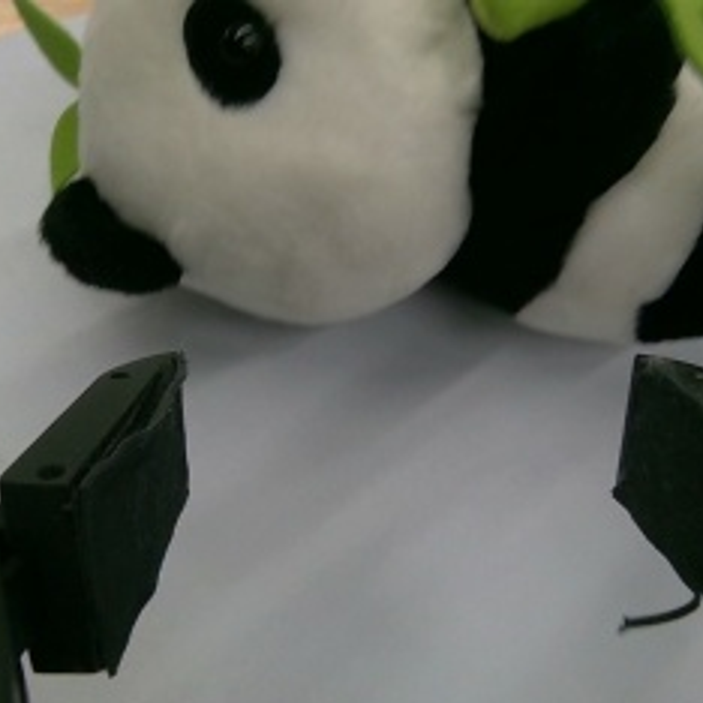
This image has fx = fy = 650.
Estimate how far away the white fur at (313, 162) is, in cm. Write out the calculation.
Real size ≈ 9.7 cm
Edges: (85, 162), (467, 162)
Apparent size = 467 − 85 = 382 px
Distance from the camera = focal length × real size / apparent size = 650 × 9.7 / 382 = 16.5 cm
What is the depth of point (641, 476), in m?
0.095
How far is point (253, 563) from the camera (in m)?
0.177
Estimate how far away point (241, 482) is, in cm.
18.9
